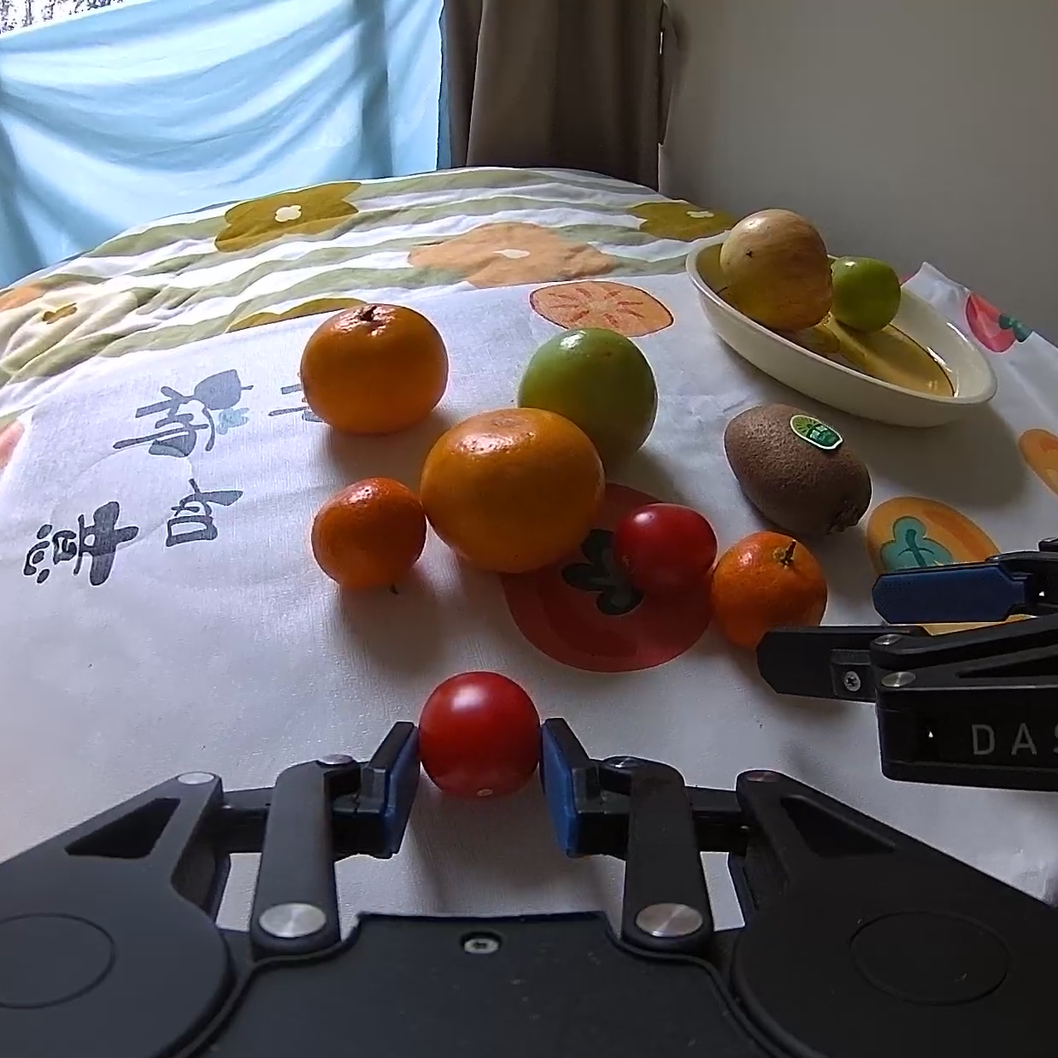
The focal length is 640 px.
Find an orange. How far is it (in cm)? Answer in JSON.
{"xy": [514, 484], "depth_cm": 18.4}
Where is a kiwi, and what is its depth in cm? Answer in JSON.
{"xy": [808, 488], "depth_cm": 20.2}
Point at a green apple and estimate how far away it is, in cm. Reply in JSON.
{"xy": [589, 376], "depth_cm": 21.5}
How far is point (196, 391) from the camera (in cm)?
29.0
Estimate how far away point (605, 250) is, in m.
0.865
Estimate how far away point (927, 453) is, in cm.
26.5
